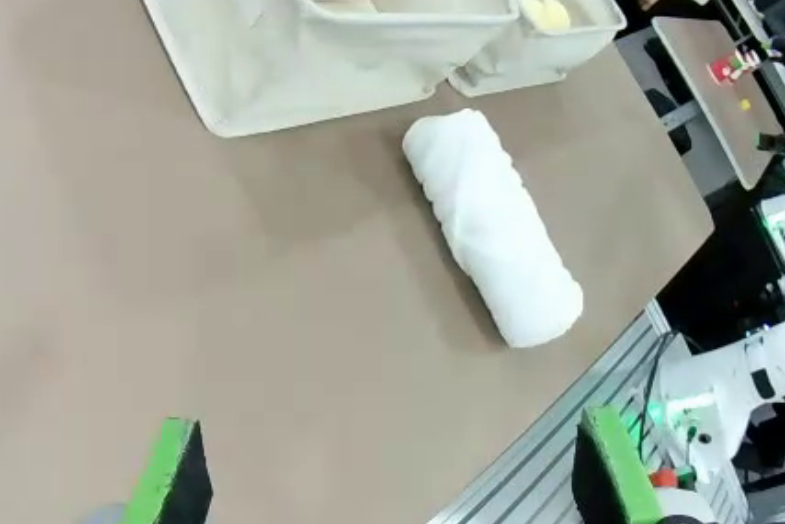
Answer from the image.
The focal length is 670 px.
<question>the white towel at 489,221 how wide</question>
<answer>8.1 cm.</answer>
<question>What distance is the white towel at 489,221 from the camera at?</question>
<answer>54.0 cm.</answer>
